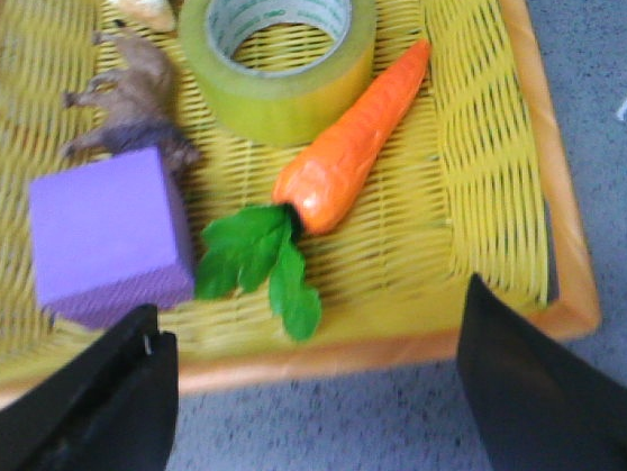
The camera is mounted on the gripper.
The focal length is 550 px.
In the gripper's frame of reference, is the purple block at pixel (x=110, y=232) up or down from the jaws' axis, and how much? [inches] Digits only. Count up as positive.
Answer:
-1.3
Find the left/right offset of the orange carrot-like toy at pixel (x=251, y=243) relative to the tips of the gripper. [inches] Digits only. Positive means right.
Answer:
-1.2
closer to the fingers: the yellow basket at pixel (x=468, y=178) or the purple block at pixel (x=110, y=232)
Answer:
purple block
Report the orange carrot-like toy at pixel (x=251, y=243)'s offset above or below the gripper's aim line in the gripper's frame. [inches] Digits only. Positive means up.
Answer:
-2.1
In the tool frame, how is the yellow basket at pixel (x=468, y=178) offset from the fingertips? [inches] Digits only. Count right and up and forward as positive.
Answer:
[3.3, -1.1, 7.1]
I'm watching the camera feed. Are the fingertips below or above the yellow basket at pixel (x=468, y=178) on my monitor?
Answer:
below
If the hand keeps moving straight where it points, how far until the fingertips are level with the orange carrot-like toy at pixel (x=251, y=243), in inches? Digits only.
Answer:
6.1
